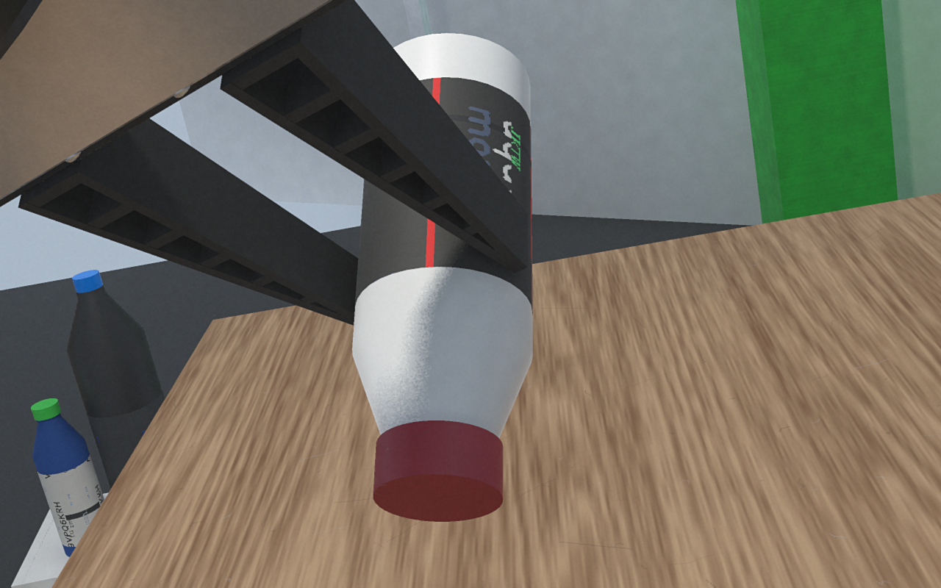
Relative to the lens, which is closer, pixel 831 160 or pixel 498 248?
pixel 498 248

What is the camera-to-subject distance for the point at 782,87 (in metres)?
2.866

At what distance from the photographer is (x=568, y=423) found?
76.5cm

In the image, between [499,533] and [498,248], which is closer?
[498,248]

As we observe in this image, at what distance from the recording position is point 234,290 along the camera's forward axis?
410.3cm

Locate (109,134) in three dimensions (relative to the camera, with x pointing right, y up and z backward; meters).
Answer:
(-0.074, 0.033, -0.260)

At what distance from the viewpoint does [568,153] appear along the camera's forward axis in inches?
160.36

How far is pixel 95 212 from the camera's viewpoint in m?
0.285

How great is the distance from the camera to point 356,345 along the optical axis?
305 mm

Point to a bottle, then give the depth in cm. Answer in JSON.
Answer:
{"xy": [446, 303], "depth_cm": 29.3}

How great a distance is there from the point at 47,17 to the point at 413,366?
113 mm

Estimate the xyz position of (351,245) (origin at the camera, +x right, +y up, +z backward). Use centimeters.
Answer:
(-40.6, 16.7, -434.1)

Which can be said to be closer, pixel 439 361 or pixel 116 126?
pixel 116 126

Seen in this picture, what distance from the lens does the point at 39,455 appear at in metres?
1.419

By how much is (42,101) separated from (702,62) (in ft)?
11.564

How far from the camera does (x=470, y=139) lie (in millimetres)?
318

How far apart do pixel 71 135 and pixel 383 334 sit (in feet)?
0.278

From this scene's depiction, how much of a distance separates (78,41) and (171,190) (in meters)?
0.065
